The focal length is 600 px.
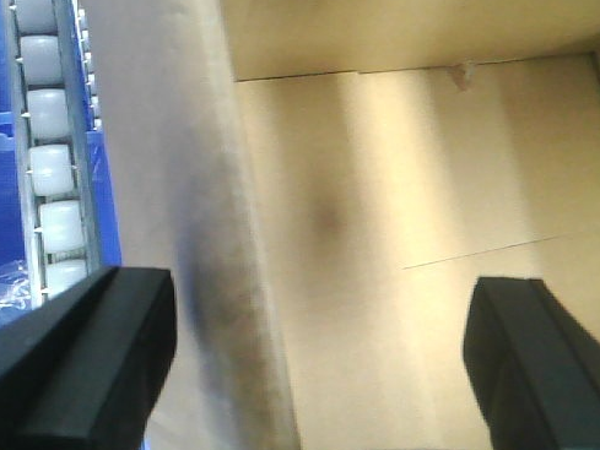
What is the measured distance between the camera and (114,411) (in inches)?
3.31

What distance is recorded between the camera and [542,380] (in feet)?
0.274

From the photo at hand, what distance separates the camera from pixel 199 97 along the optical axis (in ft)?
0.344

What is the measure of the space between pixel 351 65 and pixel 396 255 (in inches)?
4.55

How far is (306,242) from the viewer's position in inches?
13.16

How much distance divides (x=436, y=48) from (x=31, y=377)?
0.309 m

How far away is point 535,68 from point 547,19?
0.073 m

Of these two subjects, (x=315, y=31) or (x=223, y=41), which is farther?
(x=315, y=31)

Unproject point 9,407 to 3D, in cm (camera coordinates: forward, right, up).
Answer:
(7.3, -3.4, -2.1)

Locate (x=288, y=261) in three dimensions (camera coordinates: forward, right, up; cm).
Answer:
(32.8, -0.6, -2.0)

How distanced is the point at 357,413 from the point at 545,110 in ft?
0.753

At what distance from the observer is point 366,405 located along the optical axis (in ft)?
1.080

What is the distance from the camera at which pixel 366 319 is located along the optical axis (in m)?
0.339

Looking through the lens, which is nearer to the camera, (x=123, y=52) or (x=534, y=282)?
(x=534, y=282)

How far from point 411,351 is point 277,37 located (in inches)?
7.32

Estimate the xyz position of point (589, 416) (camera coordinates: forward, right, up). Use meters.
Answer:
(0.076, 0.036, -0.024)

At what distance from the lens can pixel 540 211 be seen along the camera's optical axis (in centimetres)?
37.6

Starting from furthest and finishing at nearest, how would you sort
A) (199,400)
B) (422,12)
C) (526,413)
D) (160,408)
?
(422,12) → (160,408) → (199,400) → (526,413)

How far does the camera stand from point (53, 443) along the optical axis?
7.4 centimetres

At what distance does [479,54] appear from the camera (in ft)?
1.207

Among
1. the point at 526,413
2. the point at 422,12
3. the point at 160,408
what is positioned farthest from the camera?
the point at 422,12

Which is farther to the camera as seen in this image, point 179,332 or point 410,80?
point 410,80

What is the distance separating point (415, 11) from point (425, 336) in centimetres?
17.7
